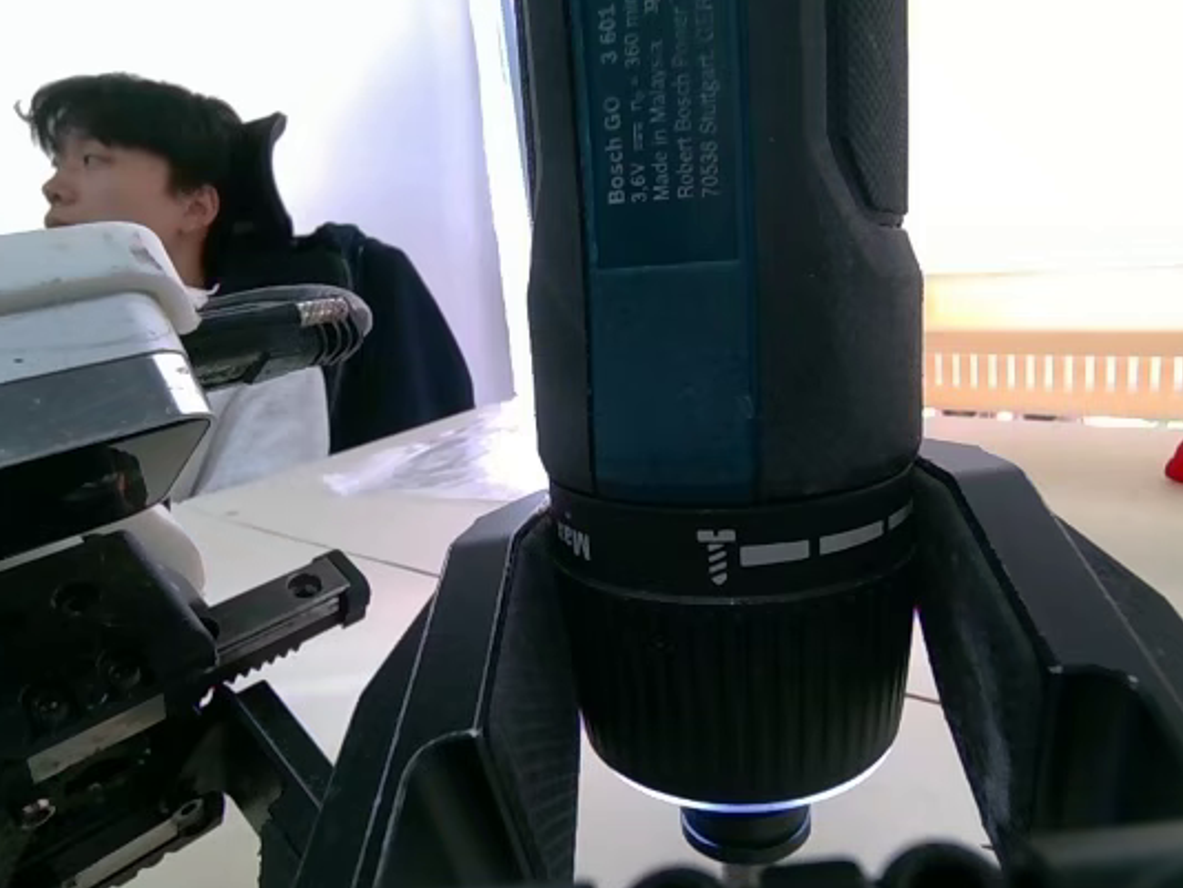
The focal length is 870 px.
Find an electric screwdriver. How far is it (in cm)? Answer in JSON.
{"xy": [727, 286], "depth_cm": 7.0}
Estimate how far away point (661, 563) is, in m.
0.077
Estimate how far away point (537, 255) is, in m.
0.077
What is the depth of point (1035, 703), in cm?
6.1
